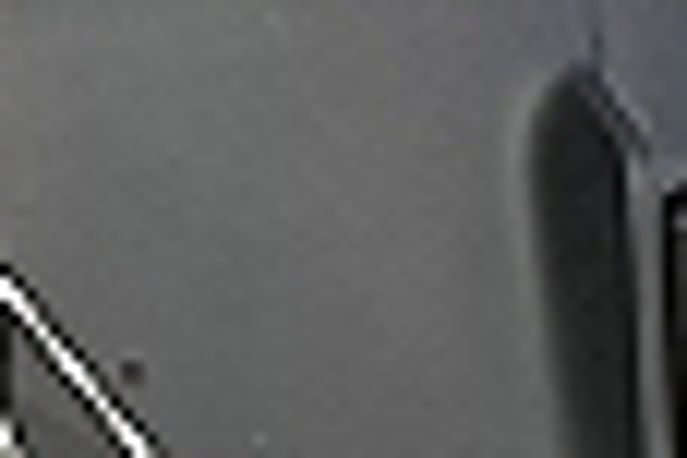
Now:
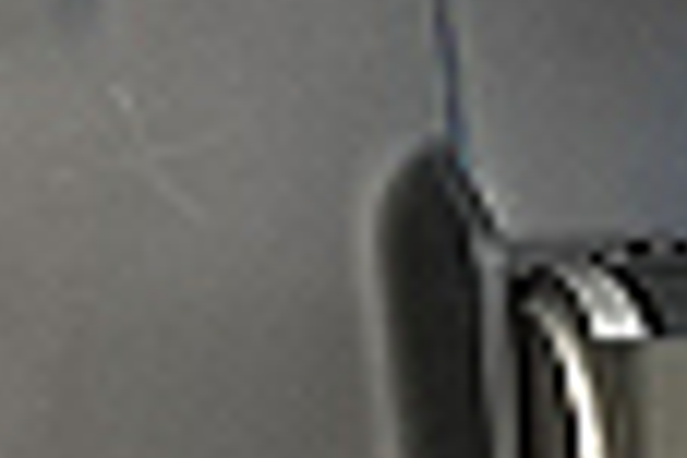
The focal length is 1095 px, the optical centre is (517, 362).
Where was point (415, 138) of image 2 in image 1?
[561, 62]
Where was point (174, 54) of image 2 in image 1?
out of view
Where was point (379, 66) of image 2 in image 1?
out of view
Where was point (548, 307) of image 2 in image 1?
out of view
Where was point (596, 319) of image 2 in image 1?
out of view
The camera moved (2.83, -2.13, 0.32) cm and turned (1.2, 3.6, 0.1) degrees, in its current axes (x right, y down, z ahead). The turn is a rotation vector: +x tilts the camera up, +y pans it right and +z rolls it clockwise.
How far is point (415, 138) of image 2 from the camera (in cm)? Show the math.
In image 1: (561, 62)
Lens distortion: small
Corrected for the turn = (561, 62) rotated by (-1.2, -3.6, -0.1) degrees = (492, 87)
Parallax in x = 492 − 415 = 77 px
Pixels from centre = 492 − 517 = -25 px
Depth = (focal length × move right − pixels from centre × move ahead) / parallax = (1095 × 2.83 − (-25) × 0.32) / 77 = (3098.85 − (-8)) / 77 = 3106.85 / 77 = 40.3 cm
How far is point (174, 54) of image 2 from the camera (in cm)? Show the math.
In image 1: out of view, so can't triangulate
Depth ≈ 39.4 cm
